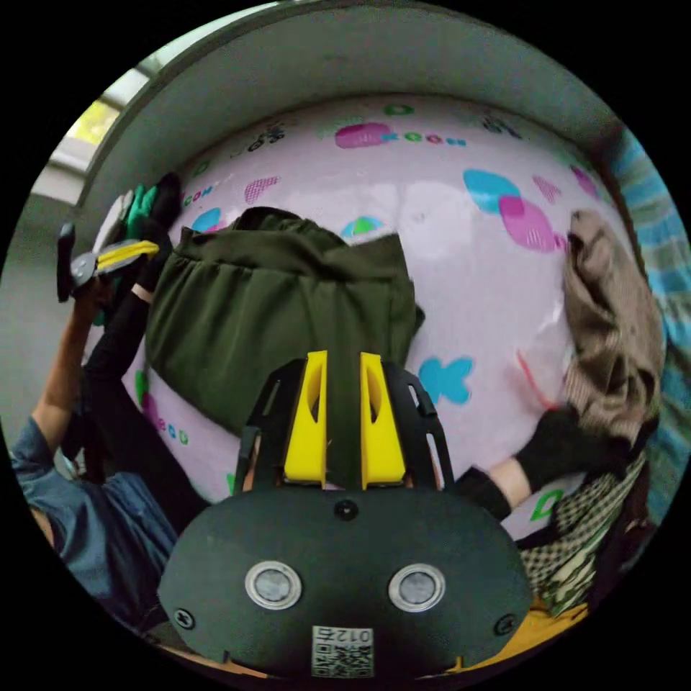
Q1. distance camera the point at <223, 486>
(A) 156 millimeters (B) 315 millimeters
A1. B

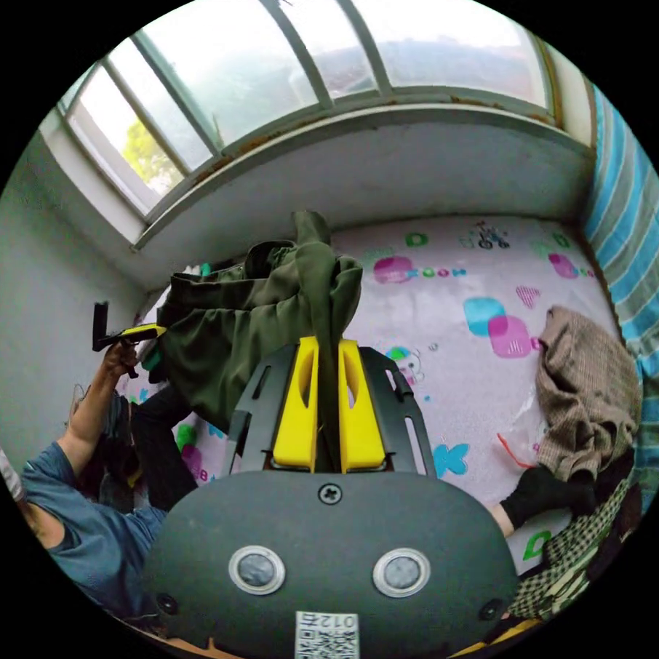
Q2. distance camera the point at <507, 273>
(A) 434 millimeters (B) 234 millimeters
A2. A

